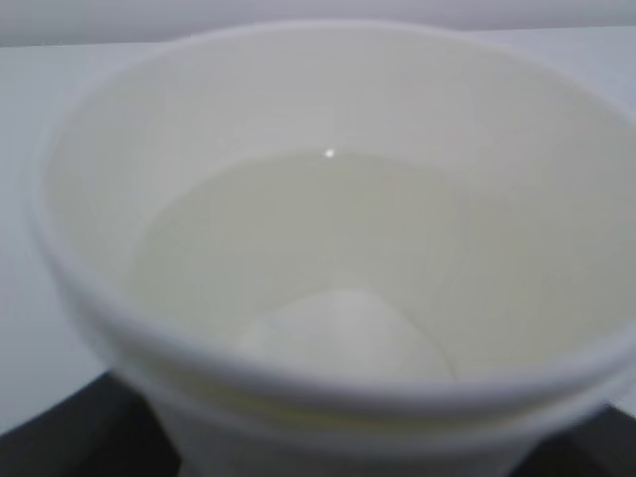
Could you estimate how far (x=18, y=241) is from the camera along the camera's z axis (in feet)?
0.589

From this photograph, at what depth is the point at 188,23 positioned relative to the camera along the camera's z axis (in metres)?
0.335

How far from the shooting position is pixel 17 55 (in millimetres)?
321

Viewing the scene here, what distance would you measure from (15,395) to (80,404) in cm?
7.3

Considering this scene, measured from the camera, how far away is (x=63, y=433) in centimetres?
6.9

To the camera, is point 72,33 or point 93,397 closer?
point 93,397

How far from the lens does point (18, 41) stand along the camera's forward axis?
0.328 metres

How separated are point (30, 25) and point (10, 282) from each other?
0.232 m

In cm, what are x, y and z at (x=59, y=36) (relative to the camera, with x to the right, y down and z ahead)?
(-17.2, -12.4, 32.8)

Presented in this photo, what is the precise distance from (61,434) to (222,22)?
318mm

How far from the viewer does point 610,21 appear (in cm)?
38.3

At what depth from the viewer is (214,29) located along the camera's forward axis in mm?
340

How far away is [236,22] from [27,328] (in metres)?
0.257

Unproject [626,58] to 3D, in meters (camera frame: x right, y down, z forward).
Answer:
(0.206, -0.110, 0.330)

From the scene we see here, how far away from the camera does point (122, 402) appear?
0.076 metres

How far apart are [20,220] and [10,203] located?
0.013 m

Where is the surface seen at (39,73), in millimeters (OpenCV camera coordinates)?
(-169, -91, 299)

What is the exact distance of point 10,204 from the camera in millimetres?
198

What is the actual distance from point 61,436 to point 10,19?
33.7 centimetres

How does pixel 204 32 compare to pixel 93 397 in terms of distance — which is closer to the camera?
pixel 93 397
